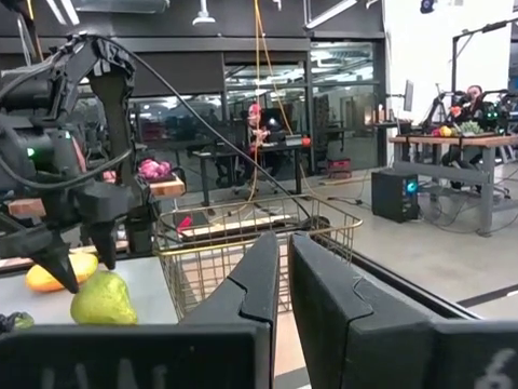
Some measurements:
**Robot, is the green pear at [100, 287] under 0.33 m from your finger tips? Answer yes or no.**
No.

